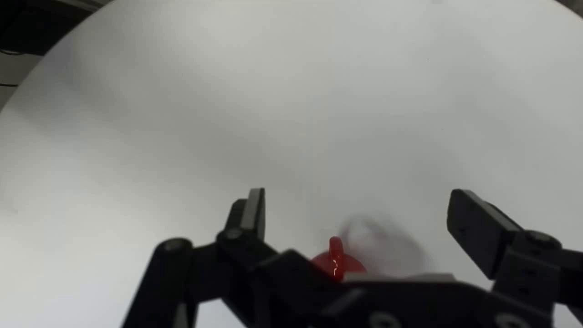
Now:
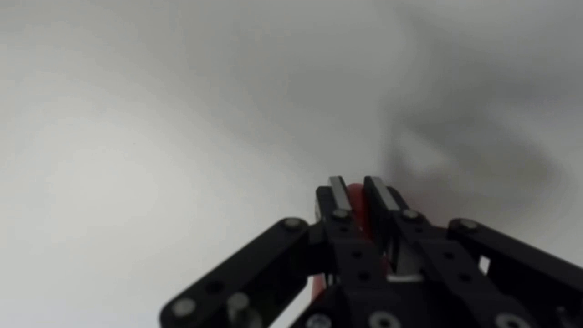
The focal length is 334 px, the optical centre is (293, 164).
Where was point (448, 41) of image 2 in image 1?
[369, 159]
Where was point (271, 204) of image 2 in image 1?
hidden
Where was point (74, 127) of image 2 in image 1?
[147, 192]
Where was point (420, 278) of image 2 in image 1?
on the gripper
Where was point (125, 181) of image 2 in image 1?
[170, 229]
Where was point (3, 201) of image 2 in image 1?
[80, 239]
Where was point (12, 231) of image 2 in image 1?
[77, 262]
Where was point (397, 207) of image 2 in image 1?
on the gripper
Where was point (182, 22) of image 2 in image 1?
[227, 138]
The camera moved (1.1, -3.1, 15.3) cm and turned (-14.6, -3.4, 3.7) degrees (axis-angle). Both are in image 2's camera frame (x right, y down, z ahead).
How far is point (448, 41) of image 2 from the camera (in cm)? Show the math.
In image 1: (369, 159)
Lens distortion: small
Without the rotation = (369, 159) rotated by (14.6, 3.4, -3.7) degrees = (390, 65)
Disparity in x = 390 - 448 = -58 px
Pixels from centre = 390 - 293 = 97 px
Depth = (focal length * move right - pixels from centre * move ahead) / disparity = (334 * 1.1 - 97 * 15.3) / (-58) = (367.4 - 1484.1) / (-58) = -1116.7 / (-58) = 19.3 cm
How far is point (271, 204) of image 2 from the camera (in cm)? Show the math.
In image 1: hidden, so can't triangulate
Depth by eye ≈ 26.0 cm
